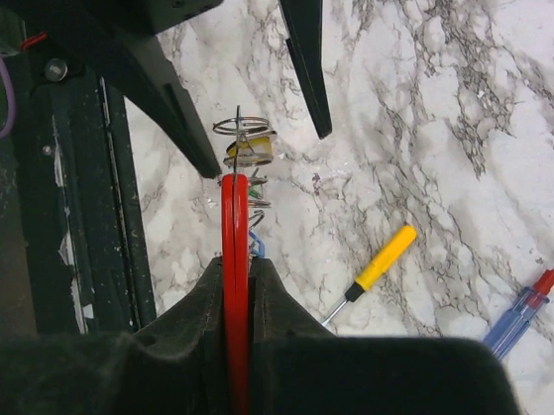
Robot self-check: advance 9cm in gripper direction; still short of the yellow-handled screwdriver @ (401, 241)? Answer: Yes
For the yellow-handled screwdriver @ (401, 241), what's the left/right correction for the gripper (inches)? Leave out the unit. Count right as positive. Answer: +5.9
